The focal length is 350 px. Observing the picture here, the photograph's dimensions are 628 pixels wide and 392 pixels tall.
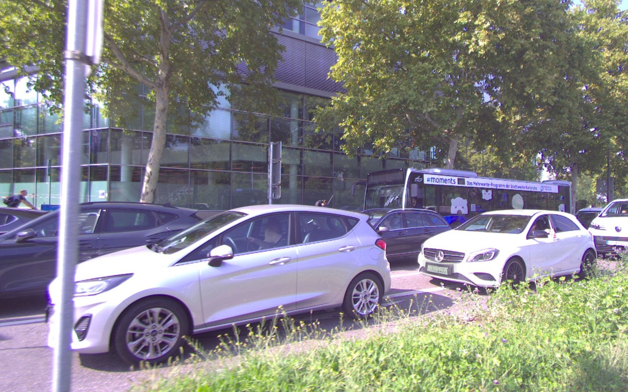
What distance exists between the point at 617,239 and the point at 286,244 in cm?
1083

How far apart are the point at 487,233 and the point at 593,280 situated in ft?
6.38

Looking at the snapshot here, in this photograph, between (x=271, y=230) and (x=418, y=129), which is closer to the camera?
(x=271, y=230)

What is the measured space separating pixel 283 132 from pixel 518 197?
21675 mm

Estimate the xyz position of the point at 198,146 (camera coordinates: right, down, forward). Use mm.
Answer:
(-9707, -4037, 30030)

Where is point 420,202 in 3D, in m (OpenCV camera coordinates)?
(4.11, 0.24, 13.42)

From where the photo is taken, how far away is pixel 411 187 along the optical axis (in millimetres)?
12302

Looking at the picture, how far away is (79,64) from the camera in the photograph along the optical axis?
1299 millimetres

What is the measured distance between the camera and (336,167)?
35628 millimetres

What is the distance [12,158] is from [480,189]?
222 feet

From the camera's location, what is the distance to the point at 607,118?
2238cm

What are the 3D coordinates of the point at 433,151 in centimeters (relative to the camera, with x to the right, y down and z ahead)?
(868, -308, 2511)

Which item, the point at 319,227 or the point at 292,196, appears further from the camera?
the point at 292,196

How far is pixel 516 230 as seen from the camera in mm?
6208

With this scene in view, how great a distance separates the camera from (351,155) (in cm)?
2074

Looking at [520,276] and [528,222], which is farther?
[528,222]

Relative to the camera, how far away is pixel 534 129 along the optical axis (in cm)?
2490

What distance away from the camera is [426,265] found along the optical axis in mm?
6368

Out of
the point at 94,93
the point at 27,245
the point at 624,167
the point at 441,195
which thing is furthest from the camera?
the point at 624,167

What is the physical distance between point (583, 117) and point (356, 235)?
26.8 metres

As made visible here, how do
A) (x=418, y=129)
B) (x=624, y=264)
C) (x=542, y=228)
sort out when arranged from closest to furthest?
(x=624, y=264)
(x=542, y=228)
(x=418, y=129)

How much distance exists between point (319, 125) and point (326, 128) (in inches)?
26.1

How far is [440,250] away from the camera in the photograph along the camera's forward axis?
617cm
